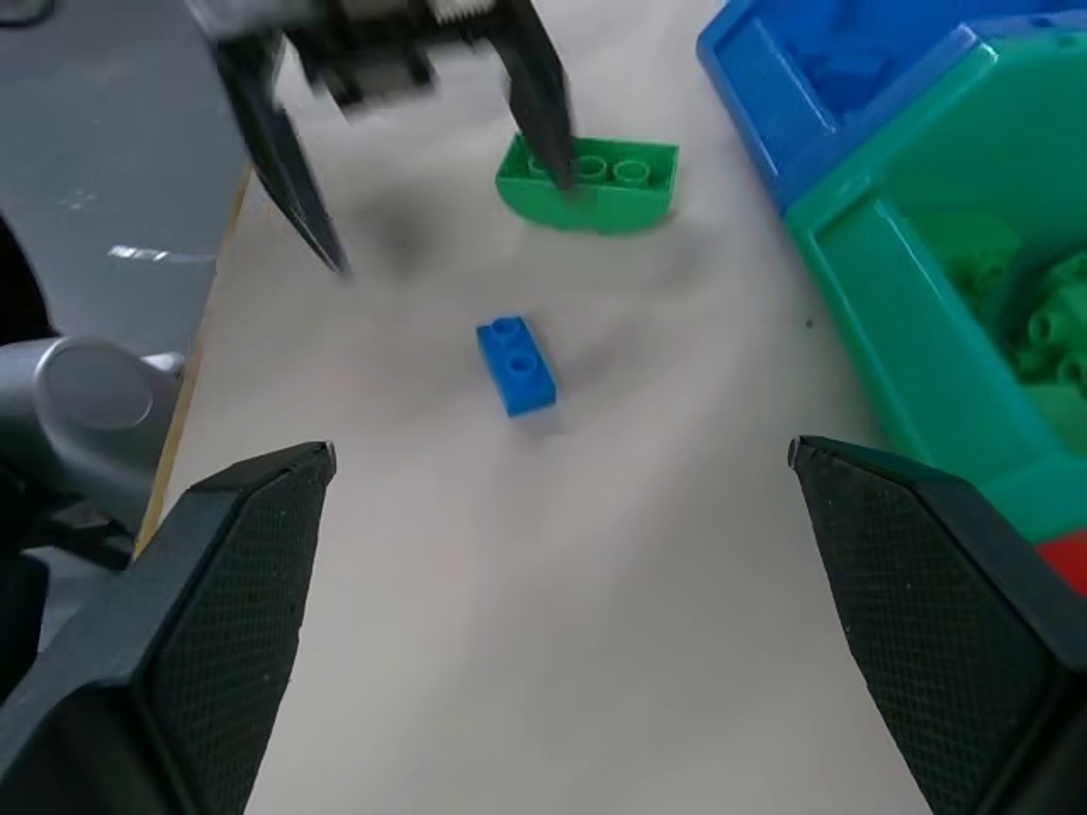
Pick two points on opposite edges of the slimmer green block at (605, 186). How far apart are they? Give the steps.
True size ≈ 6.2 cm
Opposite edges: (496, 178), (671, 192)
Size in pixels = √((671 − 496)² + (192 − 178)²) = 176 px
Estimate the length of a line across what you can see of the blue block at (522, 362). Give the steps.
True size ≈ 1.6 cm
Opposite edges: (493, 375), (540, 355)
Size in pixels = √((540 − 493)² + (375 − 355)²) = 51 px
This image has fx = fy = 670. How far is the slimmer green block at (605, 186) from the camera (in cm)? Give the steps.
Depth = focal length × true size / size in pixels = 670 × 6.2 / 176 = 23.6 cm
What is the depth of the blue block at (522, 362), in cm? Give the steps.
Depth = focal length × true size / size in pixels = 670 × 1.6 / 51 = 21.0 cm
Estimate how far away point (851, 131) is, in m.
0.199
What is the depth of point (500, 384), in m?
0.207
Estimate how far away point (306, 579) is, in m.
0.088
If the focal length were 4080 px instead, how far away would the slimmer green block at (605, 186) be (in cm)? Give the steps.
Depth = focal length × true size / size in pixels = 4080 × 6.2 / 176 = 143.7 cm
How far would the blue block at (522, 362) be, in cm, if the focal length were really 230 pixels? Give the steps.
Depth = focal length × true size / size in pixels = 230 × 1.6 / 51 = 7.2 cm
